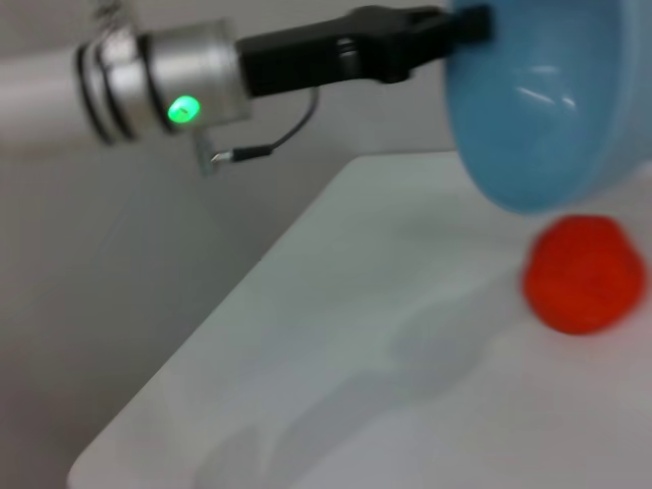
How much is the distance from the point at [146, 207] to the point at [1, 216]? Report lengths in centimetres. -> Roughly 22.8 cm.
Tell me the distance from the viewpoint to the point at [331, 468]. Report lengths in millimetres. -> Roughly 483 mm.
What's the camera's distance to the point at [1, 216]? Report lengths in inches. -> Roughly 40.0 in.
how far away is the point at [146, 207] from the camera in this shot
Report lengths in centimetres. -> Roughly 111.6 cm.
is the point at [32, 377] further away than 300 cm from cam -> No.
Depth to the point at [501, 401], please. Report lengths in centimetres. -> Roughly 43.1 cm.
